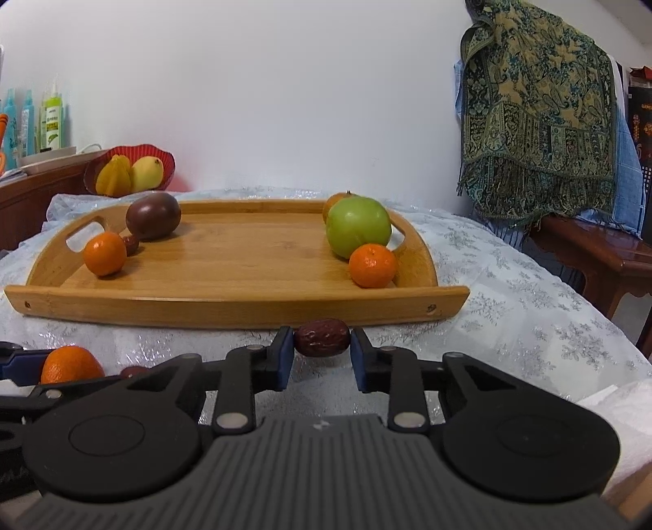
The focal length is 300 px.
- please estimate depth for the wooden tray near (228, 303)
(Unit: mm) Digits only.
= 180
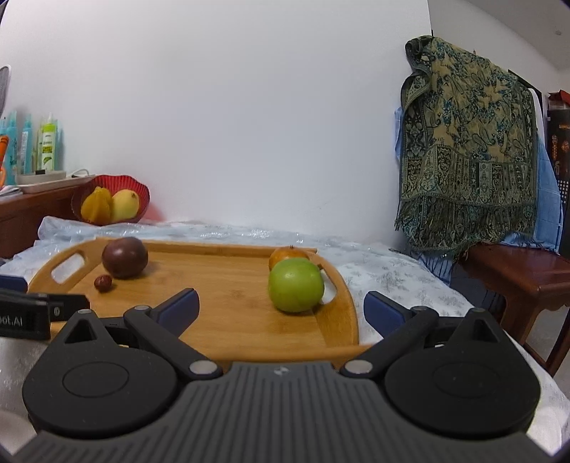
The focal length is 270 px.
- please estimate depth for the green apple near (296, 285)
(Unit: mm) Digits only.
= 256
